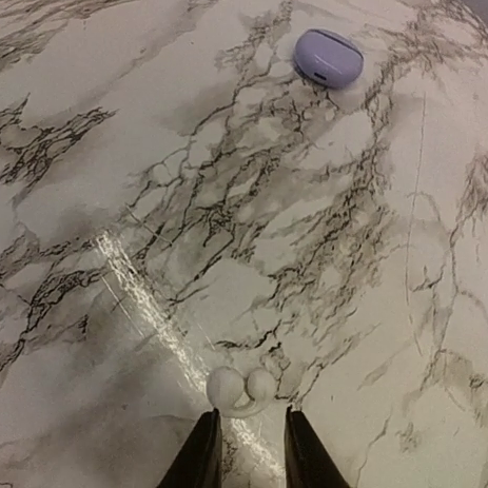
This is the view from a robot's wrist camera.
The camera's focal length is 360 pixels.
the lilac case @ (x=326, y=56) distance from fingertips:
21.5 cm
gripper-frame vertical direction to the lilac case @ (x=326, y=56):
Up
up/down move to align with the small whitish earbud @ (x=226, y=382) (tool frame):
2.8 cm down
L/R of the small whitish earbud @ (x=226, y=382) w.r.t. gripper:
Left
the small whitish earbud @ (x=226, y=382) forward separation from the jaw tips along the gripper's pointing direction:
4.4 cm
